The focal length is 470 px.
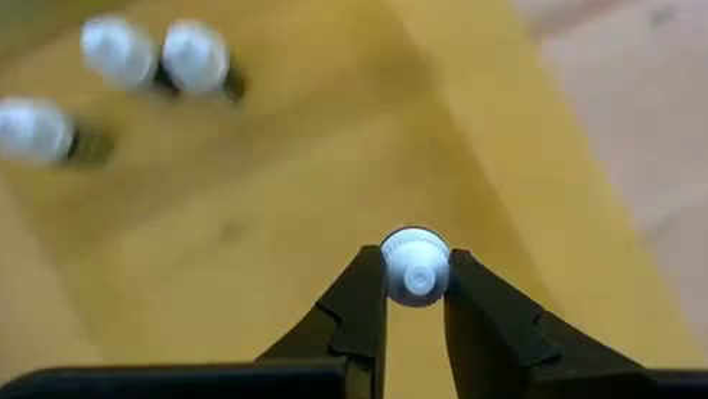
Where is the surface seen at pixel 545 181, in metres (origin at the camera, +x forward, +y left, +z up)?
(0.184, -0.077, 0.007)

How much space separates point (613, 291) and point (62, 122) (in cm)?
21.0

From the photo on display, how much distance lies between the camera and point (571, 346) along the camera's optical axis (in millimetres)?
63

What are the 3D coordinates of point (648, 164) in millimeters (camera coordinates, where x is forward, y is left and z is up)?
(183, -121, 14)

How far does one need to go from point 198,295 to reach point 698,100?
21.8 cm

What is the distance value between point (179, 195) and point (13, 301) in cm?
7.5

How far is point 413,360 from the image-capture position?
0.184 m

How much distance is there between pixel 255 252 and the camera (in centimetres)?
18.6

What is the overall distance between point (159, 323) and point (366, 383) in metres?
0.166

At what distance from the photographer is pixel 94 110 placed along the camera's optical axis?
0.187 metres

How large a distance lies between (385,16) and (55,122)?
12.2 cm

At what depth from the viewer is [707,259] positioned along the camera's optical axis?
18.2cm

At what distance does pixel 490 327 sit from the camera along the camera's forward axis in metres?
0.073

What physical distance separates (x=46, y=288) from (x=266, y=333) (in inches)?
3.38

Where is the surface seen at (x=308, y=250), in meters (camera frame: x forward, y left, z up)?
(0.185, 0.018, -0.020)

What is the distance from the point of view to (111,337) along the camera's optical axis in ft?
0.610

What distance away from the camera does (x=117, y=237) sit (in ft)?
0.612

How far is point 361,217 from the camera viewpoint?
0.185 metres
